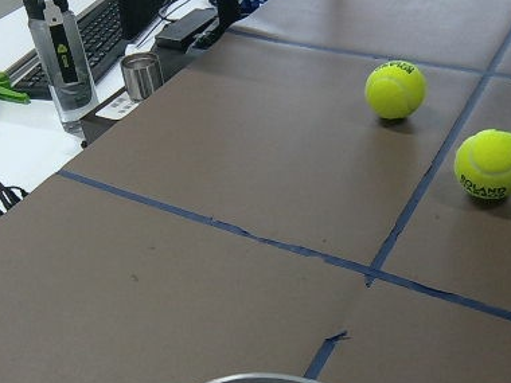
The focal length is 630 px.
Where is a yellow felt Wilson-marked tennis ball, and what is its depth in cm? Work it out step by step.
Location: (491, 160)
Edges: (492, 129), (492, 199)
Size in pixels = 199 - 129 = 70 px
Real size ≈ 6.7 cm
Distance from the camera = focal length * real size / size in pixels = 630 * 6.7 / 70 = 60.3 cm
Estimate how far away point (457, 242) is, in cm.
58.4
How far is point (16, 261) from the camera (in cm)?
63.5
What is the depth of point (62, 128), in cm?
102.1
